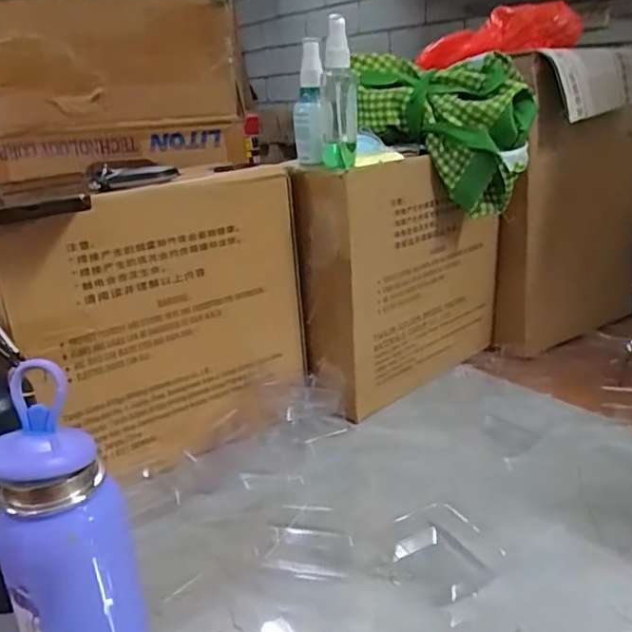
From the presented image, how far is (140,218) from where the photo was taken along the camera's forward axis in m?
0.538

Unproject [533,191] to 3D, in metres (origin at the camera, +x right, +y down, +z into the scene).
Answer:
(0.275, -0.158, 0.758)

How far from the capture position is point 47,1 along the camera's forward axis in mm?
717

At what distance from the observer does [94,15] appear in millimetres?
722

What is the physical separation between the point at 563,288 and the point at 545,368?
0.136 metres

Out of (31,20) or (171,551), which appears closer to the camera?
(171,551)

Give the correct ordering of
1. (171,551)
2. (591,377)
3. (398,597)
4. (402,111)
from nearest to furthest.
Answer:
(398,597)
(171,551)
(402,111)
(591,377)

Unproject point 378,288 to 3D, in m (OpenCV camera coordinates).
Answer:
(0.067, -0.030, 0.645)

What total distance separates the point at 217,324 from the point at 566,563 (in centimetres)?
37.3

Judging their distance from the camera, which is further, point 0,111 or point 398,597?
point 0,111

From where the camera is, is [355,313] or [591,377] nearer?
[355,313]

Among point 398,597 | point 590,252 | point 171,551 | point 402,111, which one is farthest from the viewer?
point 590,252

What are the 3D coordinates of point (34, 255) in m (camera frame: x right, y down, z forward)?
(-0.231, -0.050, 0.496)

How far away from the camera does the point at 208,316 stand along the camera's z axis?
1.977 feet

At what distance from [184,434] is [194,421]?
0.016 metres

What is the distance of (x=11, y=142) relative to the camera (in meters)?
0.773

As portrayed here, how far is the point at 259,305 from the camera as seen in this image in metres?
0.639

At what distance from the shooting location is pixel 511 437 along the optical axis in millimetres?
623

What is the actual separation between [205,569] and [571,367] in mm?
527

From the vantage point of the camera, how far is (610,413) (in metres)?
0.664

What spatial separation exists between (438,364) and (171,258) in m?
0.368

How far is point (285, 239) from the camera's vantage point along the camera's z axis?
628mm

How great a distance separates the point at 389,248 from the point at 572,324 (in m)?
0.381
